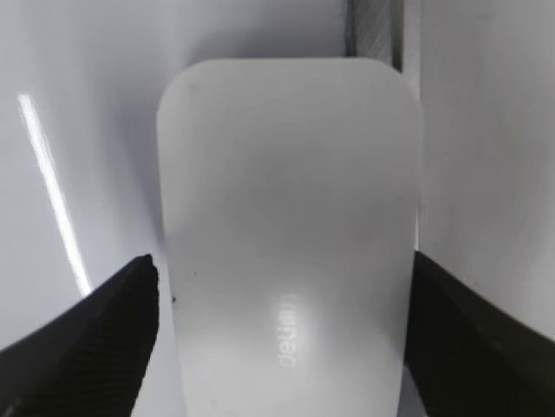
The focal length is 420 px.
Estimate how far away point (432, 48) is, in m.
0.123
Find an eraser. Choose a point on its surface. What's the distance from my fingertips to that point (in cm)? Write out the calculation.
Where the fingertips would meet: pixel (275, 282), depth ≈ 12.1 cm
Eraser: pixel (286, 174), depth ≈ 10.3 cm
Forward = object depth - fingertip depth = 10.3 - 12.1 = -1.8 cm
Right of the fingertips ≈ 0.3 cm
Down from the fingertips ≈ -3.0 cm
Straight-line distance = sqrt(forward^2 + right^2 + down^2) = sqrt((-1.8)^2 + 0.3^2 + (-3.0)^2) = 3.5 cm
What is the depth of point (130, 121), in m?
0.133
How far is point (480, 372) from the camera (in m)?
0.078
